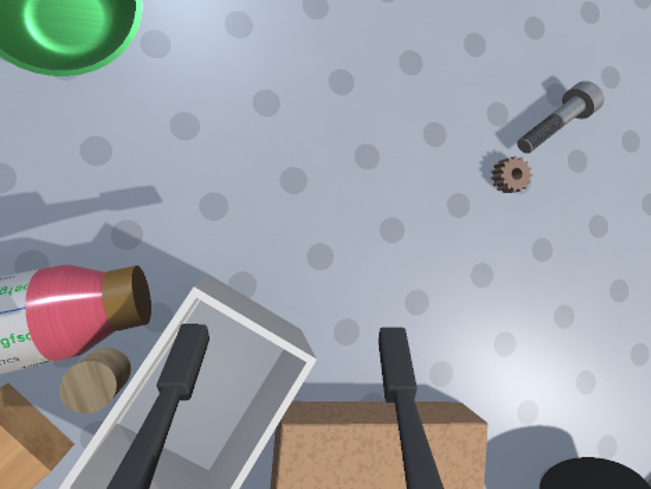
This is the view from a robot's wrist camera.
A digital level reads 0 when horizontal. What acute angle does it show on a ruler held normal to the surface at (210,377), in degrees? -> 90
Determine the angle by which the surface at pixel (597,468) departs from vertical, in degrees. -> 0
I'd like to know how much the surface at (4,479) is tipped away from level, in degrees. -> 0
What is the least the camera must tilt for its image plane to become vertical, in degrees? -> 80
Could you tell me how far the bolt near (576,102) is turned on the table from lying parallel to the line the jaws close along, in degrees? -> 38
